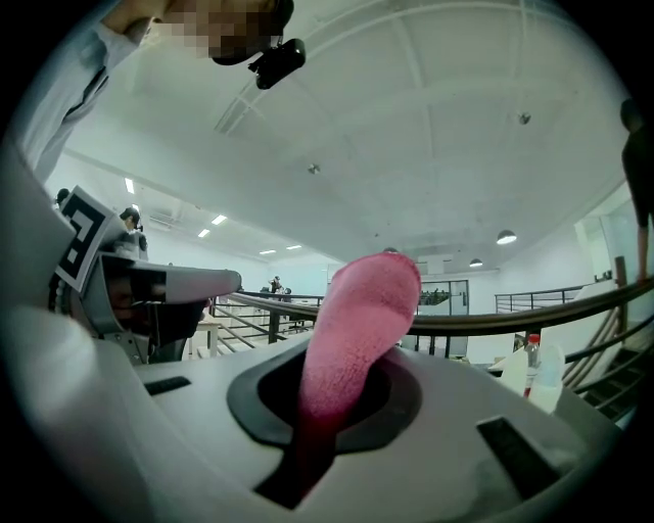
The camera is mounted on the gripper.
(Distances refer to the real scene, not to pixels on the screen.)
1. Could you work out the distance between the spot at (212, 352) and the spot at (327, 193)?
Around 12.1 feet
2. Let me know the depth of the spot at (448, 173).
Around 8.2 feet
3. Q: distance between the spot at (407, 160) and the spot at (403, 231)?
Around 9.1 feet
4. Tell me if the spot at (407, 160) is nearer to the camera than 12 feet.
Yes
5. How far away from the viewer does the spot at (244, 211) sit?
Around 7.9 feet
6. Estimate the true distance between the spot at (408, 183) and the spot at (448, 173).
Around 2.9 feet
